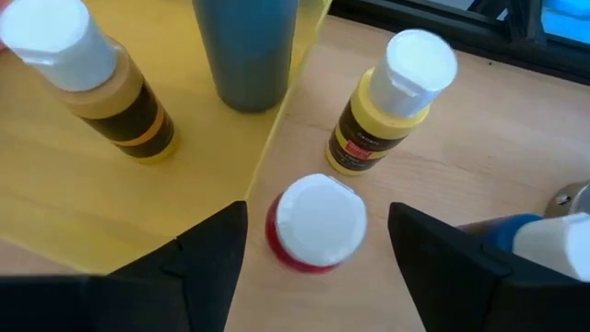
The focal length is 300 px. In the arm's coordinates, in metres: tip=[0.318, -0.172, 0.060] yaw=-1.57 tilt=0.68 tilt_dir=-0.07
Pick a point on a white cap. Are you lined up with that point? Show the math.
White cap: at (318, 221)
Going straight down, the gripper lands at: (322, 214)
Error right in the image ~ -0.004 m
Error up in the image ~ -0.006 m
Image right, in the arm's axes = (cos(yaw), sin(yaw)) = (cos(-1.57), sin(-1.57)) = (0.001, -1.000)
Image up, in the arm's axes = (-sin(yaw), cos(yaw)) = (1.000, 0.001)
Move = error right * image right + error up * image up = -0.004 * (0.001, -1.000) + (-0.006) * (1.000, 0.001) = (-0.006, 0.004) m
New position = tip + move = (0.318, -0.172) + (-0.006, 0.004) = (0.312, -0.168) m
Distance to move = sqrt((-0.006)**2 + 0.004**2) = 0.007 m
Lined up (within 0.02 m)? 0.007 < 0.02, so yes
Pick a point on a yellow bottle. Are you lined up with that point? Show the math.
Yellow bottle: at (392, 102)
Going straight down, the gripper lands at: (322, 214)
Error right in the image ~ 0.028 m
Error up in the image ~ 0.043 m
Image right, in the arm's axes = (cos(yaw), sin(yaw)) = (cos(-1.57), sin(-1.57)) = (0.001, -1.000)
Image up, in the arm's axes = (-sin(yaw), cos(yaw)) = (1.000, 0.001)
Move = error right * image right + error up * image up = 0.028 * (0.001, -1.000) + 0.043 * (1.000, 0.001) = (0.043, -0.028) m
New position = tip + move = (0.318, -0.172) + (0.043, -0.028) = (0.361, -0.200) m
Distance to move = sqrt(0.043**2 + (-0.028)**2) = 0.051 m
Lined up (within 0.02 m)? 0.051 >= 0.02, so no
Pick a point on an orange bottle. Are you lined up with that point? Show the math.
Orange bottle: at (93, 84)
Going straight down, the gripper lands at: (322, 214)
Error right in the image ~ -0.086 m
Error up in the image ~ 0.046 m
Image right, in the arm's axes = (cos(yaw), sin(yaw)) = (cos(-1.57), sin(-1.57)) = (0.001, -1.000)
Image up, in the arm's axes = (-sin(yaw), cos(yaw)) = (1.000, 0.001)
Move = error right * image right + error up * image up = -0.086 * (0.001, -1.000) + 0.046 * (1.000, 0.001) = (0.046, 0.086) m
New position = tip + move = (0.318, -0.172) + (0.046, 0.086) = (0.364, -0.086) m
Distance to move = sqrt(0.046**2 + 0.086**2) = 0.098 m
Lined up (within 0.02 m)? 0.098 >= 0.02, so no
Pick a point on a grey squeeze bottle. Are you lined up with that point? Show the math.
Grey squeeze bottle: at (250, 46)
Going straight down, the gripper lands at: (322, 214)
Error right in the image ~ -0.030 m
Error up in the image ~ 0.079 m
Image right, in the arm's axes = (cos(yaw), sin(yaw)) = (cos(-1.57), sin(-1.57)) = (0.001, -1.000)
Image up, in the arm's axes = (-sin(yaw), cos(yaw)) = (1.000, 0.001)
Move = error right * image right + error up * image up = -0.030 * (0.001, -1.000) + 0.079 * (1.000, 0.001) = (0.079, 0.030) m
New position = tip + move = (0.318, -0.172) + (0.079, 0.030) = (0.397, -0.142) m
Distance to move = sqrt(0.079**2 + 0.030**2) = 0.085 m
Lined up (within 0.02 m)? 0.085 >= 0.02, so no
